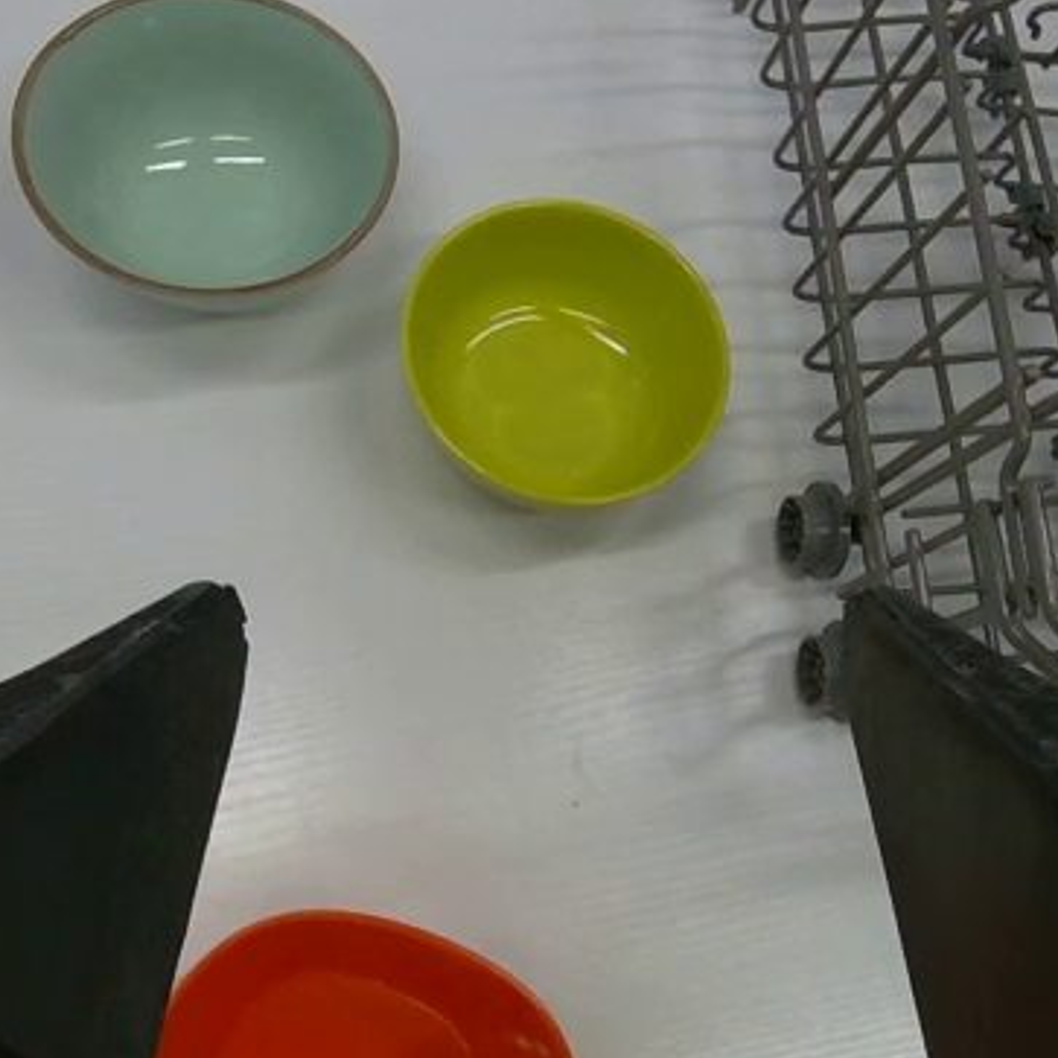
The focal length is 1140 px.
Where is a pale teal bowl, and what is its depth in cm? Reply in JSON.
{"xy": [208, 144], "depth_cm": 40.6}
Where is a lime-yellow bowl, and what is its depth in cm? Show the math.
Position in the image: (569, 354)
Endpoints: (553, 198), (578, 506)
Apparent span = √((578 − 553)² + (506 − 198)²) = 309 px
Real span ≈ 10.9 cm
Depth = focal length × real span ÷ apparent span = 1140 × 10.9 ÷ 309 = 40.2 cm
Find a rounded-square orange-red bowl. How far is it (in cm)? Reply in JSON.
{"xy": [354, 1044], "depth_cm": 34.1}
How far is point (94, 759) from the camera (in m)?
0.104
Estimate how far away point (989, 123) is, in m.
0.506
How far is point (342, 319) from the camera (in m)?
0.422
